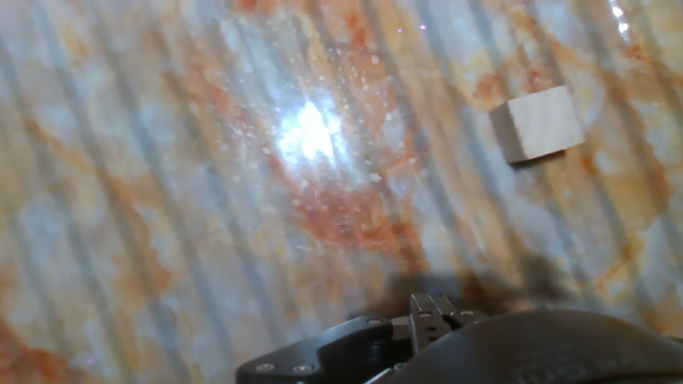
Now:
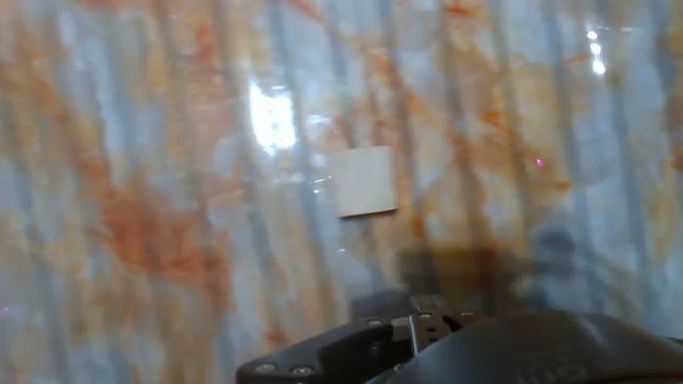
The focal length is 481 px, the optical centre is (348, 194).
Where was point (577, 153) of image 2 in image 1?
out of view
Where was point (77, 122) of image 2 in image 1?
[258, 121]
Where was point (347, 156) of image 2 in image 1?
[527, 100]
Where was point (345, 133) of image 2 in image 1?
[501, 88]
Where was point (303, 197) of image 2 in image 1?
[472, 154]
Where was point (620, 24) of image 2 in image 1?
out of view
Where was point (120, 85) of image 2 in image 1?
[291, 82]
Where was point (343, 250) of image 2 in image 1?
[520, 197]
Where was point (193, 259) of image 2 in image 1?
[382, 228]
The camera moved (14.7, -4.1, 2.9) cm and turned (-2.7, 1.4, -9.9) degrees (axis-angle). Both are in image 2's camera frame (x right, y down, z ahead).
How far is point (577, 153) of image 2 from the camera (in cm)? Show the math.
Match in image 1: out of view, so can't triangulate
Depth by eye ≈ 41.3 cm
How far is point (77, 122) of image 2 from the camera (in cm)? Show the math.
Match in image 1: (258, 121)
Lens distortion: small
Without the rotation = (258, 121) rotated by (2.7, -1.4, 9.9) degrees = (261, 82)
Disparity in x = 261 - 77 = 184 px
Pixels from centre = 261 - 348 = -87 px
Depth = (focal length * move right - pixels from centre * move ahead) / disparity = (481 * 14.7 - (-87) * 2.9) / 184 = (7070.7 - (-252.3)) / 184 = 7323 / 184 = 39.8 cm
